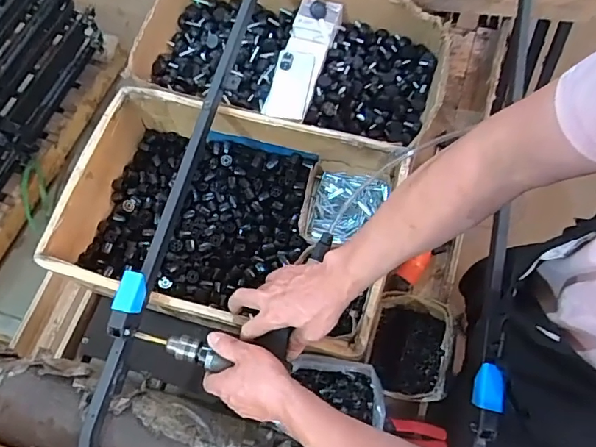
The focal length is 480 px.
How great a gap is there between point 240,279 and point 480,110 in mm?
629

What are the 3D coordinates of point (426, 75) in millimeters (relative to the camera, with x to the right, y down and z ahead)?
(251, -290, 946)

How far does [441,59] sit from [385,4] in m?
0.16

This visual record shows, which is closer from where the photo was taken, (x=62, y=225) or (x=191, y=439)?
(x=191, y=439)

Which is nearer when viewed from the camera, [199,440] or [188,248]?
[199,440]

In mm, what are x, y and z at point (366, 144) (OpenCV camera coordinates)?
(109, -127, 778)

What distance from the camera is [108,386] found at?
631 millimetres

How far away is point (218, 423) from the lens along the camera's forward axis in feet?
2.16

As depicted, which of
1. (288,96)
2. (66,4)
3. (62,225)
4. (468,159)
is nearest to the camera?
(468,159)

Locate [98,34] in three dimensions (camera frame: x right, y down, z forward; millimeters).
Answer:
(-732, -692, 1772)

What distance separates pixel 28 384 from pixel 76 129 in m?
1.33

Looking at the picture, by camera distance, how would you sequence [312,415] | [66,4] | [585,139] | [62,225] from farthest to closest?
1. [66,4]
2. [62,225]
3. [312,415]
4. [585,139]

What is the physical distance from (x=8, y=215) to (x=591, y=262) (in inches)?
66.69

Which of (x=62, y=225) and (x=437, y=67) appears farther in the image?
(x=437, y=67)

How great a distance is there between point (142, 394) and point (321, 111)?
1.940 feet

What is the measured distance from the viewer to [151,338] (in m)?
0.67

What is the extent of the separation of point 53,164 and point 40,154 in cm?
5.9

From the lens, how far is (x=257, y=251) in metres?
0.85

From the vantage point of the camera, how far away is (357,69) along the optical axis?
977 millimetres

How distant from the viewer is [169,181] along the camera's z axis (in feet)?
2.99

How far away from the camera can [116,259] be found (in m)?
0.84

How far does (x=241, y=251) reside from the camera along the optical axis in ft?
2.79

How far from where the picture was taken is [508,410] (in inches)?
21.83
